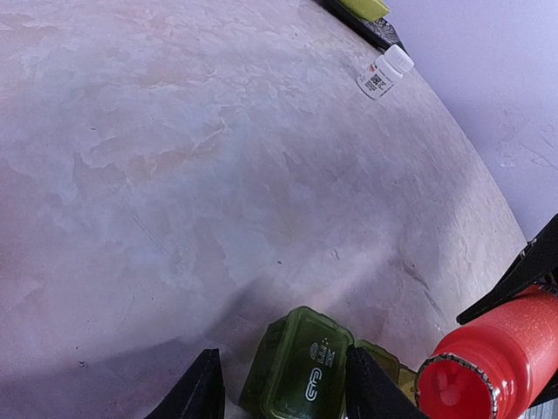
Question: Between saying the small white plastic bottle @ <390, 65> is on the photo's right and saying it is on the photo's left, which is the mistake, the first or the second?
Answer: the second

Question: If the image were cropped to keep only x < width / 2, would the orange bottle @ <489, 368> be cut out?
Answer: yes

Question: Is the orange bottle @ <489, 368> closer to the image's left edge than to its right edge?
Answer: no

Question: In the camera's view, shifting the gripper which way, left or right, would narrow the sideways gap to the small white plastic bottle @ <390, 65>?
Answer: right

